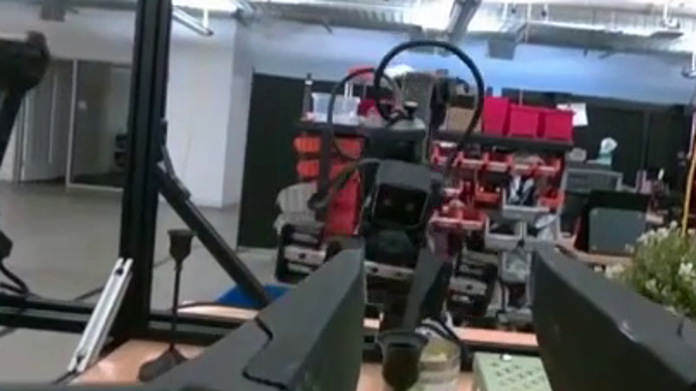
- camera-to-point at x=629, y=18 distance: 14.2 feet.
- distance from camera to the point at x=236, y=95: 16.6 feet.
- distance from camera to the point at x=352, y=54: 16.3 feet.
